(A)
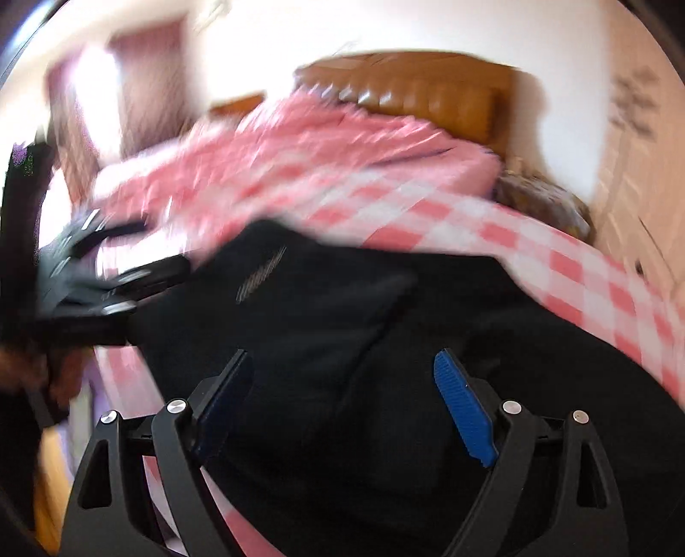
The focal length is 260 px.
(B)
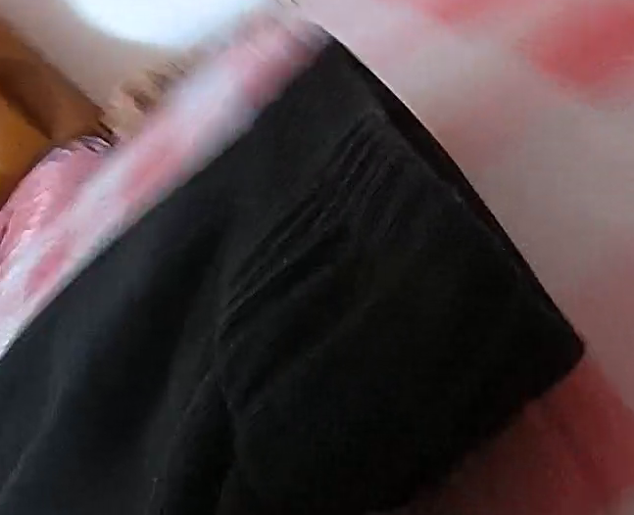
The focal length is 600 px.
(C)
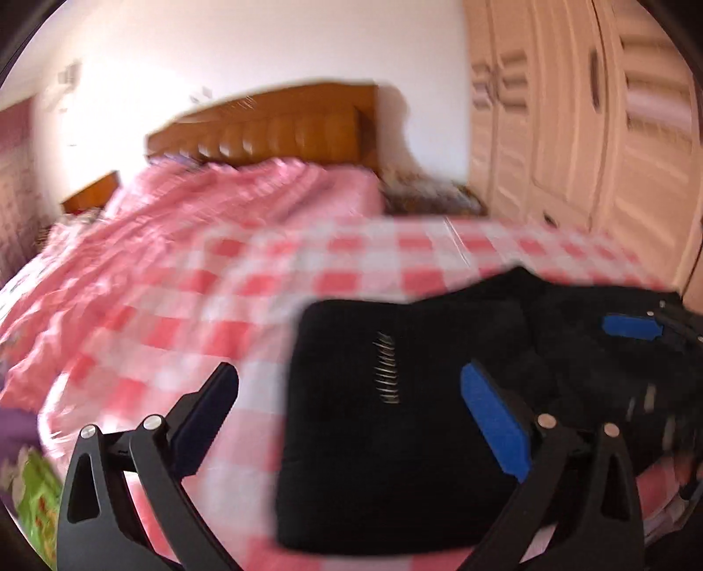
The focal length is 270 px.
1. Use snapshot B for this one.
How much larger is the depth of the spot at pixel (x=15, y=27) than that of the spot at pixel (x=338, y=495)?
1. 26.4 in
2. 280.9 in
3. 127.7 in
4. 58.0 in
4.
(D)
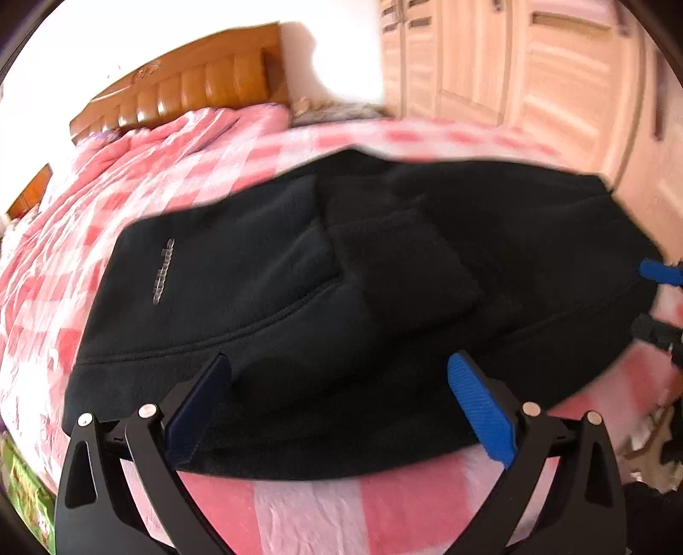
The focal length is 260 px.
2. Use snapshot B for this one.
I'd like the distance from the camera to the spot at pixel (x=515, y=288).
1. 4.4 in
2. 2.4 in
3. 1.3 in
1.
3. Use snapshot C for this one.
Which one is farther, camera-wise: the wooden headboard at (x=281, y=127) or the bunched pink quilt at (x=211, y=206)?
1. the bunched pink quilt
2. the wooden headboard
2.
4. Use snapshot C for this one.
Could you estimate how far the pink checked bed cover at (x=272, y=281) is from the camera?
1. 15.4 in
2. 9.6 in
1.
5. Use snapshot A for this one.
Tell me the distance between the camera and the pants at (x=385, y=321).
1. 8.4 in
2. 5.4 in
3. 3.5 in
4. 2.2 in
1.
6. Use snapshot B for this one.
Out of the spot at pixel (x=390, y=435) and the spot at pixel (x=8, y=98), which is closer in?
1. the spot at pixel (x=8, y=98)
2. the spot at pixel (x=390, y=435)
2.
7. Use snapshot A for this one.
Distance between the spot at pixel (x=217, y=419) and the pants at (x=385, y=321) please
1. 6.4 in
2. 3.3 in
1.
